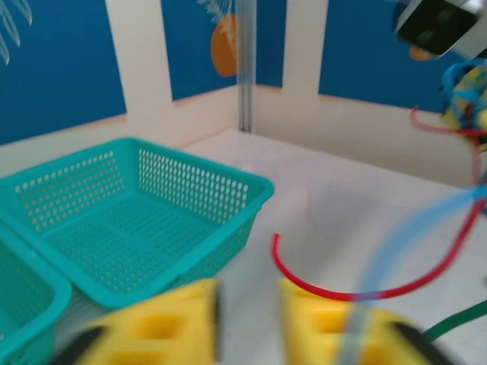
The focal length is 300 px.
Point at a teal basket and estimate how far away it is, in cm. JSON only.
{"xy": [138, 218], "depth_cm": 51.6}
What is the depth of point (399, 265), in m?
0.42
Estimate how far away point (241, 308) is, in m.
0.36
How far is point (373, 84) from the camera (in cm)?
69.7
